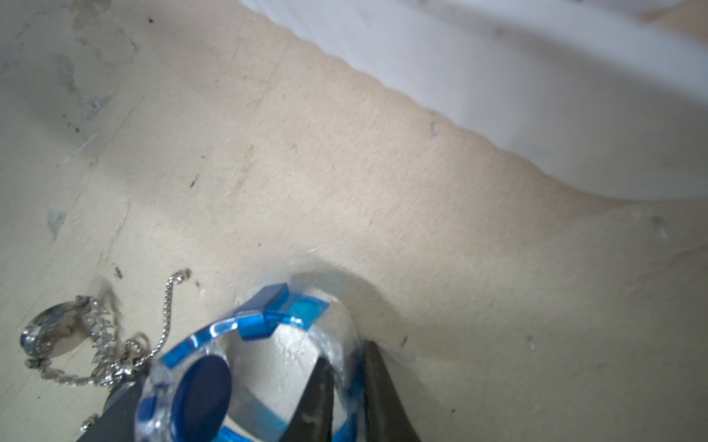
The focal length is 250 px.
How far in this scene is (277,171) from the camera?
119 millimetres

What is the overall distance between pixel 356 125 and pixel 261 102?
0.052m

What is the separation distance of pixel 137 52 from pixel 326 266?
17.1 cm

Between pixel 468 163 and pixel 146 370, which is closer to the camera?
pixel 468 163

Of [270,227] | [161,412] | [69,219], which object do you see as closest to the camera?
[161,412]

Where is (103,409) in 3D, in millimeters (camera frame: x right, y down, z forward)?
(-125, 90, 126)

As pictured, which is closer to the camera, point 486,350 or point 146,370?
point 486,350

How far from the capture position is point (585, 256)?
86mm

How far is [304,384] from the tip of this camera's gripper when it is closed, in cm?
2.6

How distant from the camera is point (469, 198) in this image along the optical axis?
9.7 centimetres

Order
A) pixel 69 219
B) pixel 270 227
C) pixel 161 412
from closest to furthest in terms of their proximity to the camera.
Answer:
pixel 161 412
pixel 270 227
pixel 69 219

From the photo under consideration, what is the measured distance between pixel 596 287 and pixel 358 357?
8.5 cm

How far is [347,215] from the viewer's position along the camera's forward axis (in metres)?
0.108

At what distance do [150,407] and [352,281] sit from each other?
7.8cm

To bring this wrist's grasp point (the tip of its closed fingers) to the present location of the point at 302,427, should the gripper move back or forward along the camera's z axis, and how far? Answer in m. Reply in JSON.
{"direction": "back", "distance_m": 0.035}

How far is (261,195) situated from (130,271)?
0.291ft

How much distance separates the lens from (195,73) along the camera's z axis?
0.138m

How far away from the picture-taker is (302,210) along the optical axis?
0.374ft

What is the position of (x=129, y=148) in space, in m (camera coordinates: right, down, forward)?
(-0.129, -0.039, 0.145)

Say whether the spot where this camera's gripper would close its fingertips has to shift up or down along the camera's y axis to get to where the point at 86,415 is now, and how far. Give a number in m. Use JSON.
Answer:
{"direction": "down", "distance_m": 0.049}

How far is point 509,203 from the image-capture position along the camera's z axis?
93mm

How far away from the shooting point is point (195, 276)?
4.94 inches

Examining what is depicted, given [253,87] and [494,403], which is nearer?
[494,403]

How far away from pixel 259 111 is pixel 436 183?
3.63 inches

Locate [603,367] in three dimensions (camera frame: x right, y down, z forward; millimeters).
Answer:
(84, 46, 82)

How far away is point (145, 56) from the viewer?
149 millimetres

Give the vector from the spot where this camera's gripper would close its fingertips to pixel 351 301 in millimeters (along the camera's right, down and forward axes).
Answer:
(0, -18, 9)
